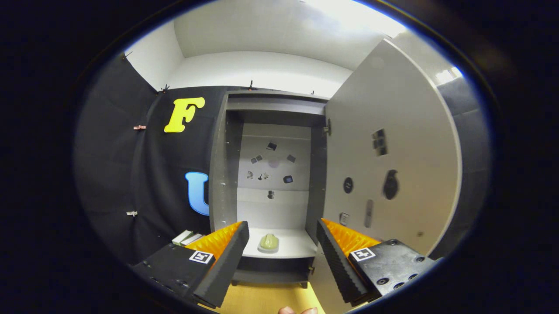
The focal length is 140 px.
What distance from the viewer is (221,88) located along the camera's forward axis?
0.786m

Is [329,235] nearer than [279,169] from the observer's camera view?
Yes

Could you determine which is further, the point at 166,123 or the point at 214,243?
the point at 166,123

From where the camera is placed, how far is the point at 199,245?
0.081 metres

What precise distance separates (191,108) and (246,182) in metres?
0.664

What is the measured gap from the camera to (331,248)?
0.294 feet

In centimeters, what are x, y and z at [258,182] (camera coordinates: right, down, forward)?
(-11.7, 11.1, 66.8)

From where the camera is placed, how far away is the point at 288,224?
655 millimetres

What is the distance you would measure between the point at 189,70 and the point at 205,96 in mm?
560

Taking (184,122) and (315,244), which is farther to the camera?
(184,122)

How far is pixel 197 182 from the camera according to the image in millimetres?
698

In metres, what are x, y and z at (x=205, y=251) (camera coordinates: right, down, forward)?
(-0.059, 0.077, 0.075)

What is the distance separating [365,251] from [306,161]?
646mm

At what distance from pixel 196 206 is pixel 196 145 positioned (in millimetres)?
406

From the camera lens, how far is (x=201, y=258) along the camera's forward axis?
0.192 ft

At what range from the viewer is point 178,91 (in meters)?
0.719

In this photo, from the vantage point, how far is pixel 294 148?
27.60 inches
